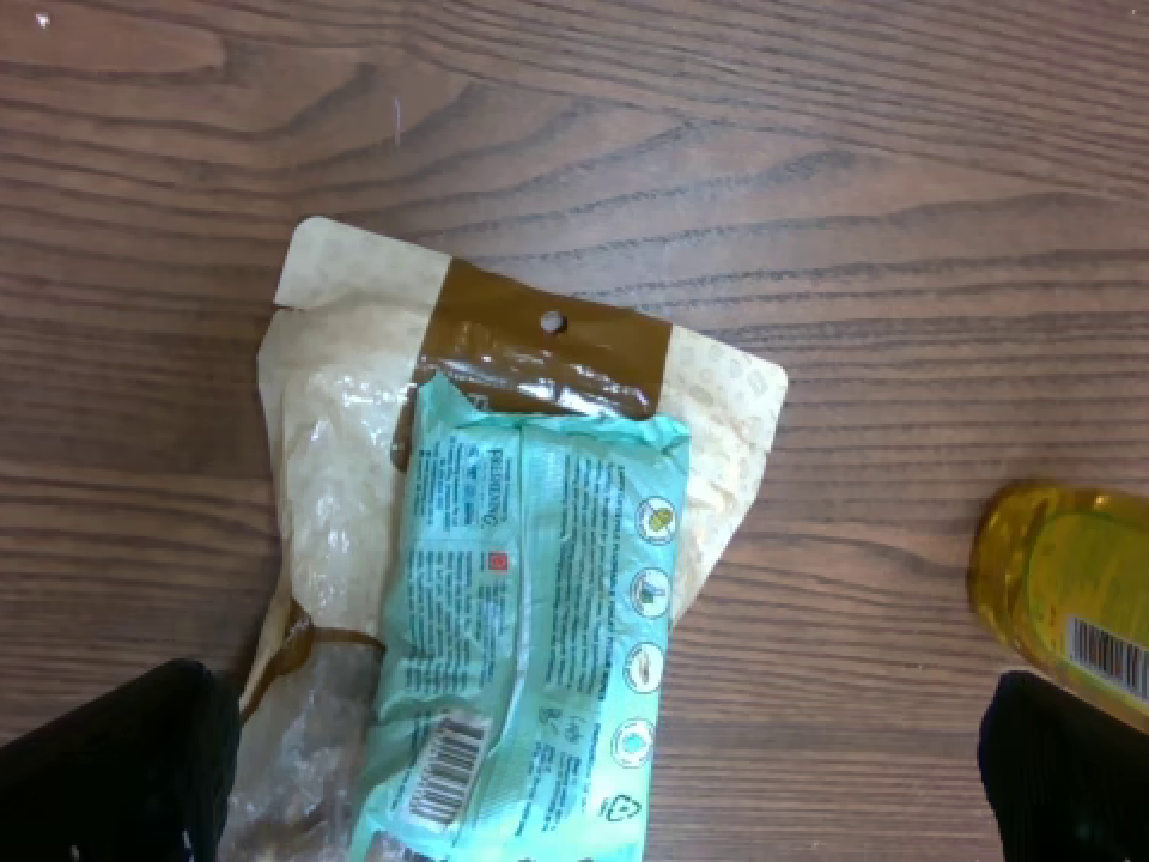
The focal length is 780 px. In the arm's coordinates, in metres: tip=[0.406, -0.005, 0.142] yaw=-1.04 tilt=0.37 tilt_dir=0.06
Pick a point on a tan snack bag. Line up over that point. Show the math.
Tan snack bag: at (396, 314)
Going straight down, the gripper lands at: (520, 514)
Gap right in the image ≈ -0.033 m
Gap up in the image ≈ 0.051 m
Image right, in the arm's axes = (cos(yaw), sin(yaw)) = (cos(-1.04), sin(-1.04)) = (0.506, -0.862)
Image up, in the arm's axes = (-sin(yaw), cos(yaw)) = (0.862, 0.506)
Move = gap right × image right + gap up × image up = -0.033 × (0.506, -0.862) + 0.051 × (0.862, 0.506) = (0.027, 0.054) m
Target = tip + move = (0.406, -0.005) + (0.027, 0.054) = (0.433, 0.049) m
Distance to move = √(0.027² + 0.054²) = 0.060 m
Already lined up (within 0.02 m)? 0.060 ≥ 0.02, so no
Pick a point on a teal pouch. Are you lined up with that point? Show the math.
Teal pouch: at (539, 523)
Going straight down, the gripper lands at: (520, 514)
Gap right in the image ≈ 0.004 m
Gap up in the image ≈ -0.003 m
Image right, in the arm's axes = (cos(yaw), sin(yaw)) = (cos(-1.04), sin(-1.04)) = (0.506, -0.862)
Image up, in the arm's axes = (-sin(yaw), cos(yaw)) = (0.862, 0.506)
Move = gap right × image right + gap up × image up = 0.004 × (0.506, -0.862) + (-0.003) × (0.862, 0.506) = (-0.001, -0.005) m
Target = tip + move = (0.406, -0.005) + (-0.001, -0.005) = (0.405, -0.010) m
Distance to move = √((-0.001)² + (-0.005)²) = 0.005 m
Lined up (within 0.02 m)? 0.005 < 0.02, so yes
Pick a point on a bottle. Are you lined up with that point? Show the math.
Bottle: at (1126, 590)
Going straight down, the gripper lands at: (520, 514)
Gap right in the image ≈ 0.166 m
Gap up in the image ≈ -0.023 m
Image right, in the arm's axes = (cos(yaw), sin(yaw)) = (cos(-1.04), sin(-1.04)) = (0.506, -0.862)
Image up, in the arm's axes = (-sin(yaw), cos(yaw)) = (0.862, 0.506)
Move = gap right × image right + gap up × image up = 0.166 × (0.506, -0.862) + (-0.023) × (0.862, 0.506) = (0.064, -0.155) m
Target = tip + move = (0.406, -0.005) + (0.064, -0.155) = (0.470, -0.160) m
Distance to move = √(0.064² + (-0.155)²) = 0.168 m
Lined up (within 0.02 m)? 0.168 ≥ 0.02, so no
